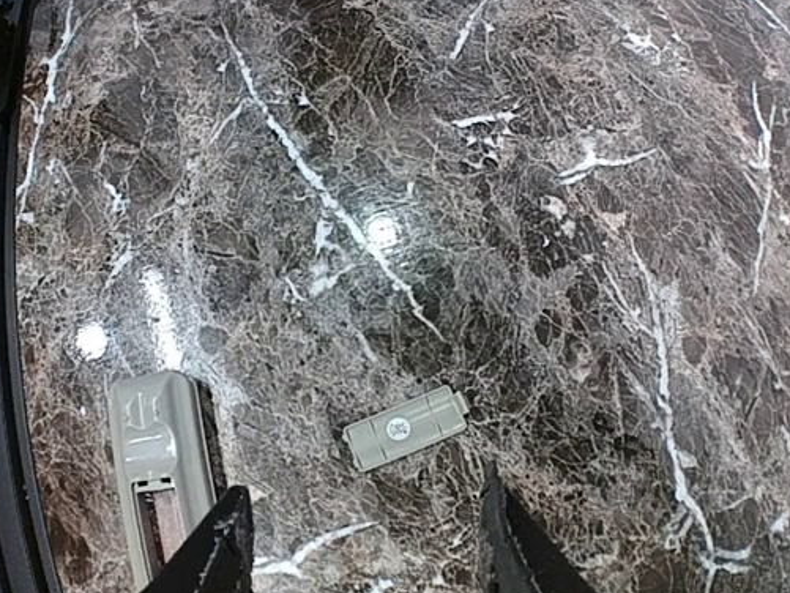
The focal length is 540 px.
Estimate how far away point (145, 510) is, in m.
0.224
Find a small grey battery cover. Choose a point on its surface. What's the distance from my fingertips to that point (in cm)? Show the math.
Where the fingertips would meet: pixel (365, 510), depth ≈ 9.4 cm
Small grey battery cover: pixel (432, 417), depth ≈ 24.6 cm
Forward = object depth - fingertip depth = 24.6 - 9.4 = 15.2 cm
Right of the fingertips ≈ 3.2 cm
Down from the fingertips ≈ 3.4 cm
Distance = √(forward² + right² + down²) = √(15.2² + 3.2² + 3.4²) = 15.9 cm
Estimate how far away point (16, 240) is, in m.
0.315
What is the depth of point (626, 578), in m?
0.204
